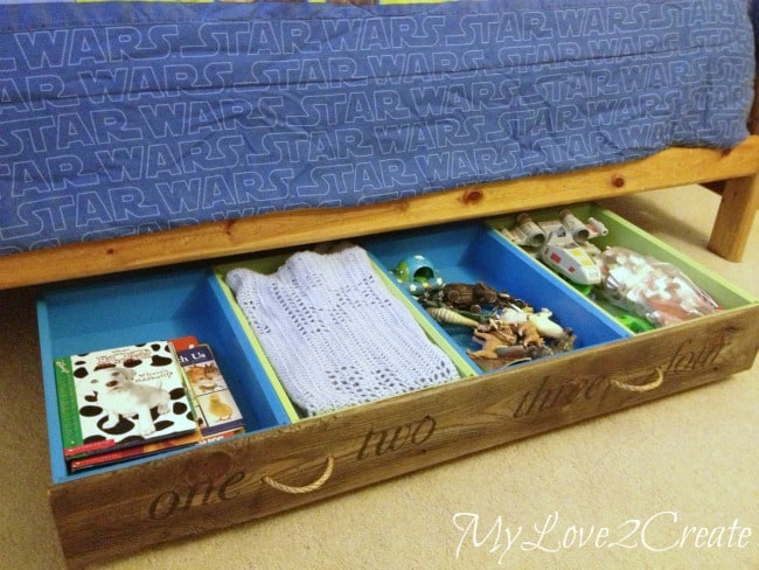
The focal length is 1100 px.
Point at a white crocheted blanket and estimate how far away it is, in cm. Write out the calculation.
Pixel: (336, 332)
Endpoints: (229, 273), (446, 381)
Span in the image = √((446 − 229)² + (381 − 273)²) = 242 px
Real span ≈ 40.4 cm
Depth = focal length × real span / span in the image = 1100 × 40.4 / 242 = 183.6 cm
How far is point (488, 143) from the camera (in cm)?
196.4
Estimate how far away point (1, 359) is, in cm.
194.6
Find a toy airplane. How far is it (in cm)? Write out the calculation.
Pixel: (562, 244)
Endpoints: (501, 228), (600, 272)
Span in the image = √((600 − 501)² + (272 − 228)²) = 108 px
Real span ≈ 21.4 cm
Depth = focal length × real span / span in the image = 1100 × 21.4 / 108 = 218.0 cm
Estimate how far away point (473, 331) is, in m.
1.988
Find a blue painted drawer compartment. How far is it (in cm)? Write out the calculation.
Pixel: (143, 325)
Endpoints: (40, 322), (255, 355)
Span in the image = √((255 − 40)² + (355 − 322)²) = 218 px
Real span ≈ 37.1 cm
Depth = focal length × real span / span in the image = 1100 × 37.1 / 218 = 187.2 cm
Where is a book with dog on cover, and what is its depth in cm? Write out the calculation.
Pixel: (122, 398)
Endpoints: (58, 409), (187, 389)
Span in the image = √((187 − 58)² + (409 − 389)²) = 131 px
Real span ≈ 19.8 cm
Depth = focal length × real span / span in the image = 1100 × 19.8 / 131 = 166.3 cm
